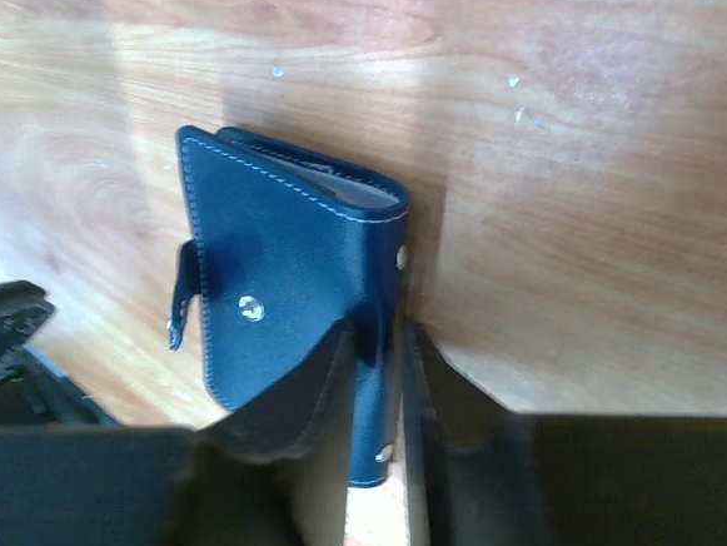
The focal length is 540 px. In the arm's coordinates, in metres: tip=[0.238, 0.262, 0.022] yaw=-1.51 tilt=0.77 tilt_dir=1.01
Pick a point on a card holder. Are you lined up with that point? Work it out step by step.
Card holder: at (293, 253)
Going straight down, the gripper lands at: (384, 316)
Offset right in the picture ≈ -0.016 m
Offset up in the picture ≈ 0.023 m
Picture right, in the arm's axes = (cos(yaw), sin(yaw)) = (cos(-1.51), sin(-1.51)) = (0.061, -0.998)
Picture up, in the arm's axes = (-sin(yaw), cos(yaw)) = (0.998, 0.061)
Move = offset right × picture right + offset up × picture up = -0.016 × (0.061, -0.998) + 0.023 × (0.998, 0.061) = (0.022, 0.017) m
New position = tip + move = (0.238, 0.262) + (0.022, 0.017) = (0.260, 0.279) m
Distance to move = √(0.022² + 0.017²) = 0.028 m
Lined up (within 0.02 m)? 0.028 ≥ 0.02, so no
